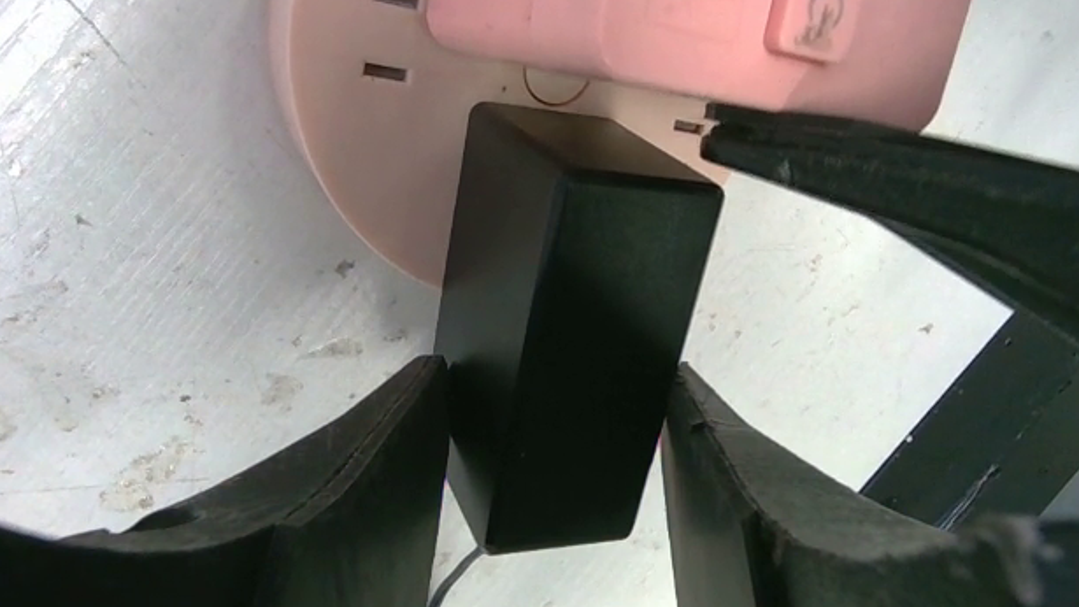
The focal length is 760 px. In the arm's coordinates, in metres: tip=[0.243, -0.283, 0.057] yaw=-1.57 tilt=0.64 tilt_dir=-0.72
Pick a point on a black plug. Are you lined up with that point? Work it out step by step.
Black plug: pixel (578, 299)
Where the gripper would land if lowered vertically: (554, 374)
Error right in the picture ≈ -0.007 m (measured parallel to the ground, though from here the point appears right of the landing spot)
Error up in the picture ≈ 0.028 m
Picture right, in the arm's axes = (cos(yaw), sin(yaw)) = (cos(-1.57), sin(-1.57)) = (0.001, -1.000)
Picture up, in the arm's axes = (-sin(yaw), cos(yaw)) = (1.000, 0.001)
Move = error right × picture right + error up × picture up = -0.007 × (0.001, -1.000) + 0.028 × (1.000, 0.001) = (0.028, 0.007) m
New position = tip + move = (0.243, -0.283) + (0.028, 0.007) = (0.271, -0.276) m
Length of the move = √(0.028² + 0.007²) = 0.029 m
Lined up (within 0.02 m)? 0.029 ≥ 0.02, so no
